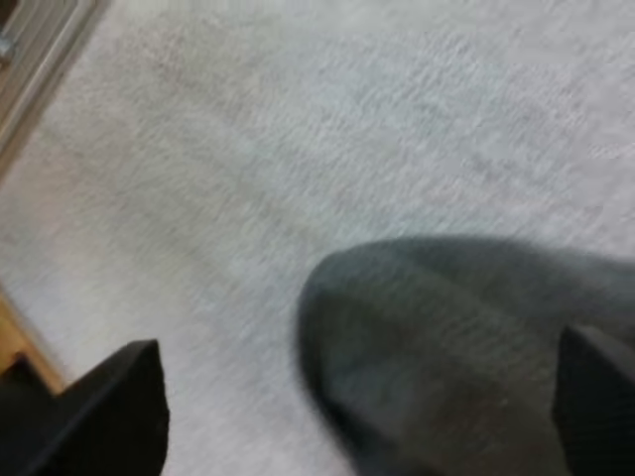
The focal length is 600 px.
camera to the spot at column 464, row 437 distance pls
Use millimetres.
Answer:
About 249 mm.
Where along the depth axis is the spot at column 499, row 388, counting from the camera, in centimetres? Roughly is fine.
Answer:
About 25 cm.
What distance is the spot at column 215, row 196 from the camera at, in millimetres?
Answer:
About 349 mm.
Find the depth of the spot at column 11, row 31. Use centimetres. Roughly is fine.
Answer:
About 45 cm.
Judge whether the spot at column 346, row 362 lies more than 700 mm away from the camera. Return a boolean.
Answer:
False
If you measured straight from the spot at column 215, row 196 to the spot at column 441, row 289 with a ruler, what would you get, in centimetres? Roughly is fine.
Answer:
About 15 cm.
